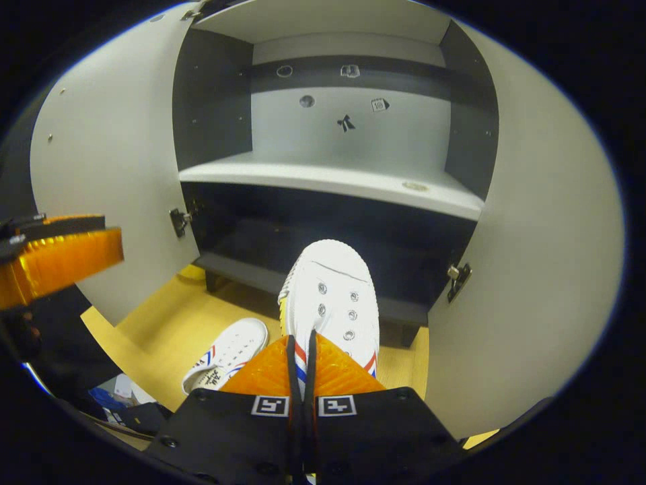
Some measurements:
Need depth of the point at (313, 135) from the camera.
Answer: Somewhere near 46 cm.
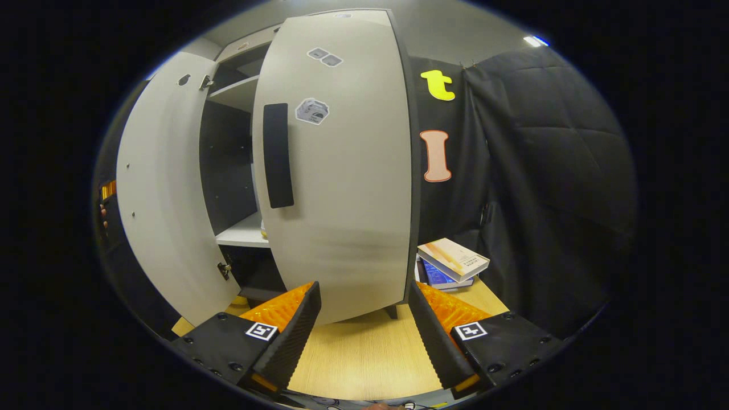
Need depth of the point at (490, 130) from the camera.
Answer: Somewhere near 70 cm.
